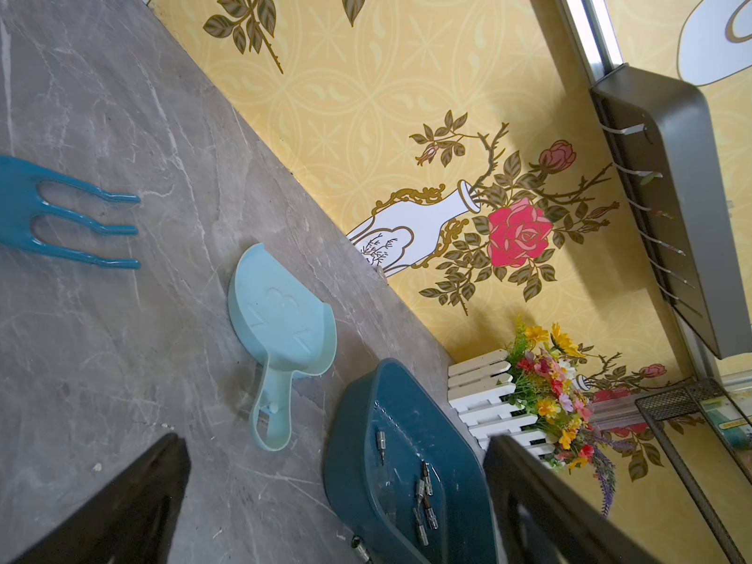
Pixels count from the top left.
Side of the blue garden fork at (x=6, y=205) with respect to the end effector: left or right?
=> Left.
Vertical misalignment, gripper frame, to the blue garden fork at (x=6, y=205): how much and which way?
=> Up by 0.034 meters.
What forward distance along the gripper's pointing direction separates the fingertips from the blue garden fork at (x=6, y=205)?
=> Around 0.135 meters.
